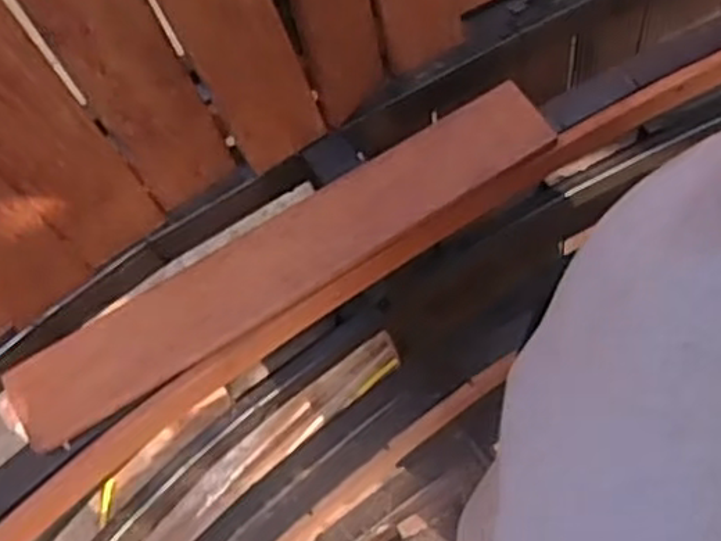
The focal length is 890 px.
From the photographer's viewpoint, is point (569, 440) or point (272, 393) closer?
point (569, 440)

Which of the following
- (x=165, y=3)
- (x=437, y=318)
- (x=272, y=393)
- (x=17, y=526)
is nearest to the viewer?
(x=165, y=3)

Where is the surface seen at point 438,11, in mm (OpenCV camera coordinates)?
(61, -198, 683)

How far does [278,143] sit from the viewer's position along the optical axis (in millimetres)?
669

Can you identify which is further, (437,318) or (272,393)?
(437,318)

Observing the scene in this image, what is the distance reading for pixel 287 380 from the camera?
868 millimetres

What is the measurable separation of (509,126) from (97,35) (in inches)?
11.41

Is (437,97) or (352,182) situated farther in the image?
(437,97)

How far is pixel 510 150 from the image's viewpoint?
25.77 inches

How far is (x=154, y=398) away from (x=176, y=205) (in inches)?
5.76

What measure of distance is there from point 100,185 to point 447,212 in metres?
0.241

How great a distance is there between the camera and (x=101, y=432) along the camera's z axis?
61.9 centimetres

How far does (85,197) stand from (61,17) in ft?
0.438

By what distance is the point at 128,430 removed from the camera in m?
0.626

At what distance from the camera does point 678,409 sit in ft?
0.744

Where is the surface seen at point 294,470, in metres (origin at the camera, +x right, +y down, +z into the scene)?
(-0.068, 0.212, 0.952)

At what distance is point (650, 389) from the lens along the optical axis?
0.807ft

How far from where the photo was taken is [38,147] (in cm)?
57.9

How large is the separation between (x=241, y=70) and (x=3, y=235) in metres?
0.188

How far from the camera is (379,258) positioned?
64.9 centimetres

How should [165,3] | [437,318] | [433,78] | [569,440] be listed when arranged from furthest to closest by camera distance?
[437,318]
[433,78]
[165,3]
[569,440]

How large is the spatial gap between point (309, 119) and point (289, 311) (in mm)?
144

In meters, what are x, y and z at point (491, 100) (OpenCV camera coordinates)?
(0.099, -0.128, 0.669)
